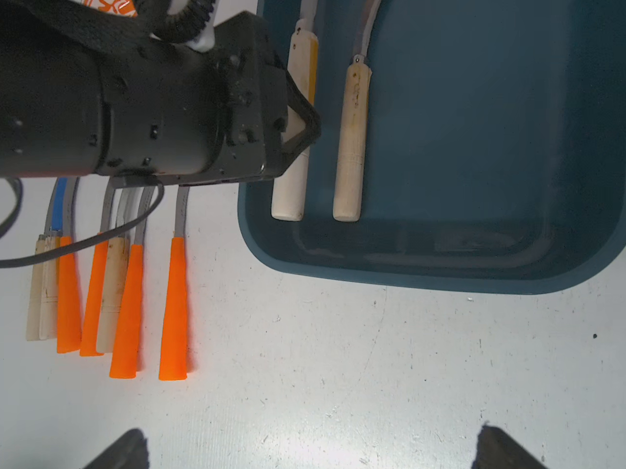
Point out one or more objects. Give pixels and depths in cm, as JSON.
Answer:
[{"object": "tray", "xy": [435, 277], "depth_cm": 20.6}]

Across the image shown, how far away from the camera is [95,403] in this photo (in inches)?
14.47

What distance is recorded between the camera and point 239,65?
0.497 feet

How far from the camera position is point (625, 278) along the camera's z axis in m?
0.240

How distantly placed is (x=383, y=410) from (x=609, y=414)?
14.4cm

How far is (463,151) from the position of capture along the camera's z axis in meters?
0.271

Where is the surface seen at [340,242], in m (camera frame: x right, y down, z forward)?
(0.022, 0.007, 0.292)

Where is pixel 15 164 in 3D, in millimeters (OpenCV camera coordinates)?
(-100, -22, 101)

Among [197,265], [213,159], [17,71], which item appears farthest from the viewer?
[197,265]

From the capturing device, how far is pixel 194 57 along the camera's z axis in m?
0.149

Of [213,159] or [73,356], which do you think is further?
[73,356]

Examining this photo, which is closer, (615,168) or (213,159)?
(213,159)

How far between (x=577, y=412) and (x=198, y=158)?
11.26 inches

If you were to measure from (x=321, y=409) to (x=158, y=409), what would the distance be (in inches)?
7.46

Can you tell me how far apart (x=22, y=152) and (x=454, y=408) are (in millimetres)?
298

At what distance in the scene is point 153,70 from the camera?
130 millimetres

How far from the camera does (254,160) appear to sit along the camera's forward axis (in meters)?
0.156

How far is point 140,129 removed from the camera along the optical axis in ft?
0.420
